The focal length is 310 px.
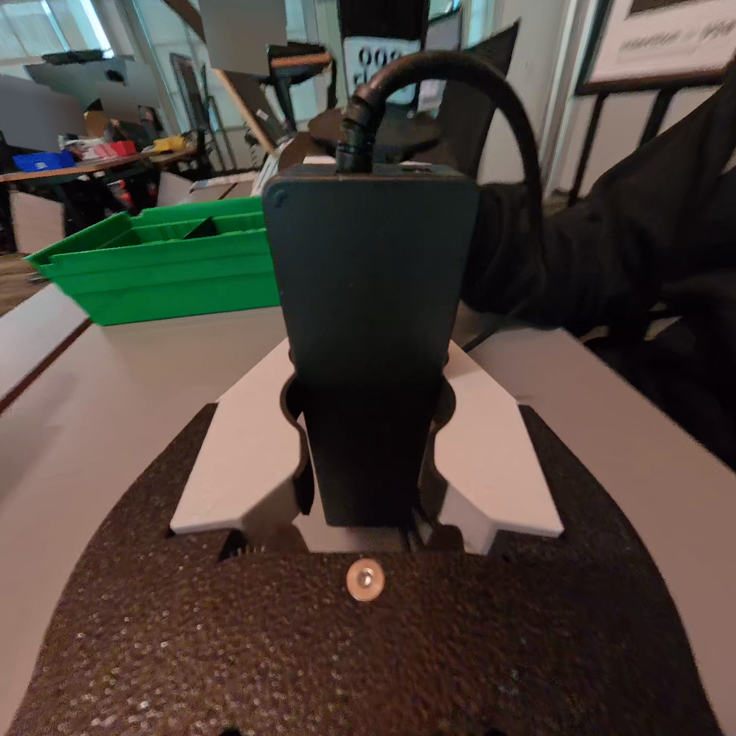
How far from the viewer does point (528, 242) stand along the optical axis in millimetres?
279

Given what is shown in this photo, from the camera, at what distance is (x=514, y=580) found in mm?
50

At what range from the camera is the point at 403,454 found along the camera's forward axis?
0.391ft

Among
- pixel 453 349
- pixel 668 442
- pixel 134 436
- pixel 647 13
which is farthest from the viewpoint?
pixel 647 13

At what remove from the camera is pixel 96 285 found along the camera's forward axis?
38.6cm

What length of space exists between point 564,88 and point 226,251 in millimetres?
4050

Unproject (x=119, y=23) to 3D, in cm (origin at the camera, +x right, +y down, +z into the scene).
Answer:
(-363.7, -503.1, 451.1)

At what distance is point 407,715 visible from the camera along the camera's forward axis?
0.038 meters

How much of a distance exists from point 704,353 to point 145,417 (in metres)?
0.477

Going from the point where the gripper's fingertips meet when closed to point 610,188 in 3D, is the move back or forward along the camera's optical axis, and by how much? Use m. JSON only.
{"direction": "forward", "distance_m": 0.153}

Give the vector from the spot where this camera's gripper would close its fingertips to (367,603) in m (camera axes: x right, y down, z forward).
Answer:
(0.000, 0.051, -0.105)

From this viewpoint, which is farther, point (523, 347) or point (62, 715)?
point (523, 347)

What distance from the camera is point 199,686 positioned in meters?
0.040

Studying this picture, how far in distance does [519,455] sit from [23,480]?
1.188ft

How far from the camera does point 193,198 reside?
3.802 feet

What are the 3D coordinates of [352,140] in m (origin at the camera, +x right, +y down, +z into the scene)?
(-0.004, -0.051, 0.069)

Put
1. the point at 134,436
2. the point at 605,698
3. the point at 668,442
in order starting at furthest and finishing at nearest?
the point at 134,436 → the point at 668,442 → the point at 605,698

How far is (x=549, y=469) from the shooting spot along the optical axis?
0.073 m

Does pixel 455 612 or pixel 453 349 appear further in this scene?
pixel 453 349

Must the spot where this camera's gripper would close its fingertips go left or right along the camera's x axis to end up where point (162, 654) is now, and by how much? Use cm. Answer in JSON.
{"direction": "left", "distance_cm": 2.8}

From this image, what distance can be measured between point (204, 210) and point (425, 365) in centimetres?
58.1

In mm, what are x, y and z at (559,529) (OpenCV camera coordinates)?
(38, 32, 61)

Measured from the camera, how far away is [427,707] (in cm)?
3.8

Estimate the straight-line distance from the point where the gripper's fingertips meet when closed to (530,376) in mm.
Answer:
193

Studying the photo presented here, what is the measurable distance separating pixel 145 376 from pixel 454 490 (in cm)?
37.4

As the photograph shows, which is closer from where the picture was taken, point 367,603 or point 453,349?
point 367,603

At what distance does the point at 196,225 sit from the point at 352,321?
1.891 ft
